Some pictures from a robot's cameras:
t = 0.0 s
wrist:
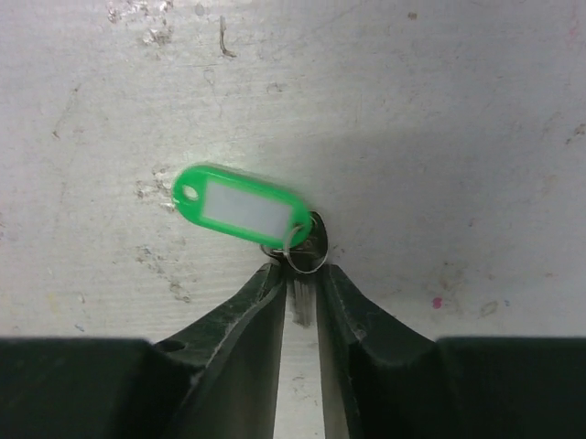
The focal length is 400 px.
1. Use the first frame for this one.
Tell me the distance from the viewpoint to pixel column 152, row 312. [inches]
approximately 6.5 in
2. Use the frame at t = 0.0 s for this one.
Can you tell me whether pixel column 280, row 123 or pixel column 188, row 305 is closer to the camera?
pixel column 280, row 123
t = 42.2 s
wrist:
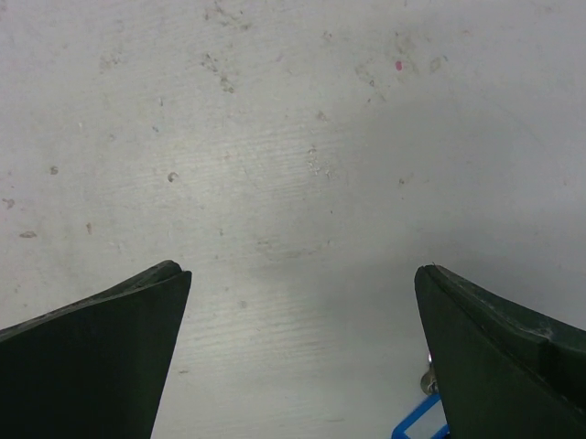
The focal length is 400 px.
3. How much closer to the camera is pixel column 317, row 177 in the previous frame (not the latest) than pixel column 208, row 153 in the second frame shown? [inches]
4.2 in
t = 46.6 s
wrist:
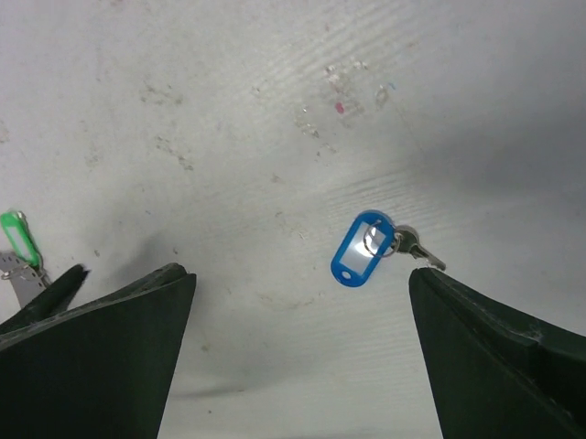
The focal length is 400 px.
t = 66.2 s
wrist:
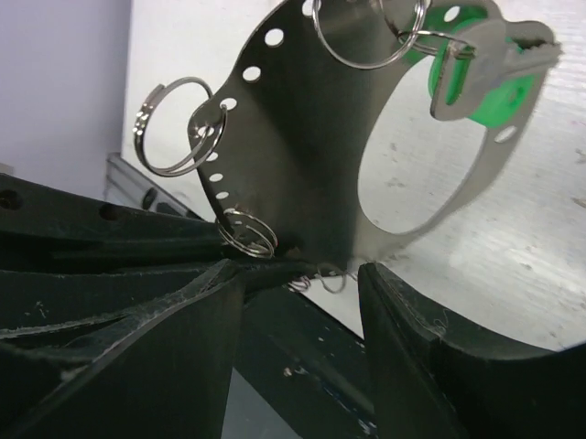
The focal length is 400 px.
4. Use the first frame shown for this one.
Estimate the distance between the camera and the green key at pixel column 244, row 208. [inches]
approximately 5.5 in
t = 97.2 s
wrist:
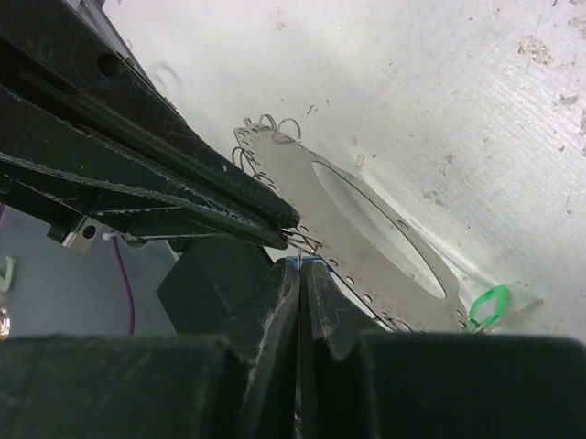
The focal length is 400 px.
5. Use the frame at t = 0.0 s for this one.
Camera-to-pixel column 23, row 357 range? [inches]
approximately 1.3 in
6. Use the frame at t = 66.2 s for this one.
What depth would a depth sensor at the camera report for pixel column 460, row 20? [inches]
approximately 3.6 in
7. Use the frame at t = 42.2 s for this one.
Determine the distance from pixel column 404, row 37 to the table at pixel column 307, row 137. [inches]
approximately 3.1 in
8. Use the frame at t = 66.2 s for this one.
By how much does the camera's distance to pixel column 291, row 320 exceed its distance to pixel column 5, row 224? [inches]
approximately 9.5 in
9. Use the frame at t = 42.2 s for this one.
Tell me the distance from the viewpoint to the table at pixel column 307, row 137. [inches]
approximately 9.2 in
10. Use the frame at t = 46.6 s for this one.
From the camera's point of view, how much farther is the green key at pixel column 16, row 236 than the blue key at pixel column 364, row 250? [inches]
approximately 4.6 in
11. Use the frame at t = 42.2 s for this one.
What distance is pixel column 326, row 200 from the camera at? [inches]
approximately 9.2 in
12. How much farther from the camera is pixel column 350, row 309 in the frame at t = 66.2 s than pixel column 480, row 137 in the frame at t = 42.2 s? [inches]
4.2 in
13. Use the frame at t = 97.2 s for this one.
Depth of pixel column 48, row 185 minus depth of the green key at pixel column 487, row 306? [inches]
approximately -3.3 in
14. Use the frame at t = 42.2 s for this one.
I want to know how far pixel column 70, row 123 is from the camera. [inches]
approximately 9.9 in
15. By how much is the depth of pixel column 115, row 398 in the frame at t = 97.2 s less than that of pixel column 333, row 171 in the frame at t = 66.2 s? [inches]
3.7 in
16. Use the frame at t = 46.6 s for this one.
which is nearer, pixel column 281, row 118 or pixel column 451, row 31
pixel column 451, row 31
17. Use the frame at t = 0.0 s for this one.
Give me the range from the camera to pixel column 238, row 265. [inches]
approximately 6.0 in
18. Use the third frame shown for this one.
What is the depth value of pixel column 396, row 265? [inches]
approximately 8.3 in
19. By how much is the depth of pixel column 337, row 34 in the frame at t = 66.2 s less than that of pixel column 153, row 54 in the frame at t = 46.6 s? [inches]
5.1 in
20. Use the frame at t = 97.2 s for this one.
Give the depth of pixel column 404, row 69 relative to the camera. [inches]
approximately 10.4 in
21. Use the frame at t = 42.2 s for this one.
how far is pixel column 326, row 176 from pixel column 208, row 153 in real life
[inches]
approximately 2.8 in
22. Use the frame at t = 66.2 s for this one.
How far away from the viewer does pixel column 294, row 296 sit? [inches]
approximately 14.7 in
